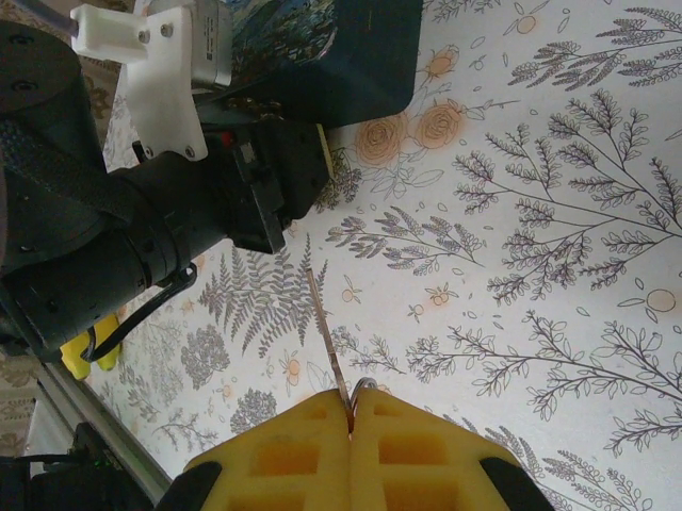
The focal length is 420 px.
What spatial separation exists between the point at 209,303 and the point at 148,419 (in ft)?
0.49

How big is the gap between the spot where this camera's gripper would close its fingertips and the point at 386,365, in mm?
150

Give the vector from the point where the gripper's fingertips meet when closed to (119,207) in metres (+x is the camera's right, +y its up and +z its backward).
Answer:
(-0.089, 0.054, -0.068)

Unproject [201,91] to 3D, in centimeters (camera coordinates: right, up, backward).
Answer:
(-7.5, 8.7, -21.8)

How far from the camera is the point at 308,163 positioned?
245mm

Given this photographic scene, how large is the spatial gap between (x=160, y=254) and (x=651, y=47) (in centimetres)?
23.5

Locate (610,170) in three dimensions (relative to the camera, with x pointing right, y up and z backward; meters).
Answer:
(0.115, 0.037, -0.179)

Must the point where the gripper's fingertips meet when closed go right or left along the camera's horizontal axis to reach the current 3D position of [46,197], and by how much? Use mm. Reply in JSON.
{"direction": "left", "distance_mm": 103}

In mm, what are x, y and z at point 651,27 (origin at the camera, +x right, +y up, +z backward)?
(131, 97, -176)

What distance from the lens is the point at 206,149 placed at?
8.20 inches

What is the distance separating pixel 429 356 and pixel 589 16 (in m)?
0.18

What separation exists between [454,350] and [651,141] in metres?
0.13

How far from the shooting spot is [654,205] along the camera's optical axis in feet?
0.55

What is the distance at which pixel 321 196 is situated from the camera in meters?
0.29

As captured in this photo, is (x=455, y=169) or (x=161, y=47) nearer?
(x=161, y=47)

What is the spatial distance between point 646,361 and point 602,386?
19 millimetres

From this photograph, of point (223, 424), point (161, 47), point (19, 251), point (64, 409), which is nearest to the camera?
point (19, 251)

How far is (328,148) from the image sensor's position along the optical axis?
29.4 centimetres

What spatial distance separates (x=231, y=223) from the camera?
9.05 inches

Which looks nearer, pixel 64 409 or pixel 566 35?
pixel 566 35

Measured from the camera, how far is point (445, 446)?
0.07 metres

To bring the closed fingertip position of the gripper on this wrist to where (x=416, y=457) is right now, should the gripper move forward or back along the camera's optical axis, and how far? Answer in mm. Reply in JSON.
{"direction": "back", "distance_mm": 21}

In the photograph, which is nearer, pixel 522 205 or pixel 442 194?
pixel 522 205

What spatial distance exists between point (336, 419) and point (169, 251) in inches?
5.97

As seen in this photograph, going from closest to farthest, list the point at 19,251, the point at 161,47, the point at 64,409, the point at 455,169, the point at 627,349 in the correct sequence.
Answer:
the point at 19,251
the point at 627,349
the point at 161,47
the point at 455,169
the point at 64,409

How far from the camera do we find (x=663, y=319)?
0.16m

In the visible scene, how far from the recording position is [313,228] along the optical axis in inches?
11.53
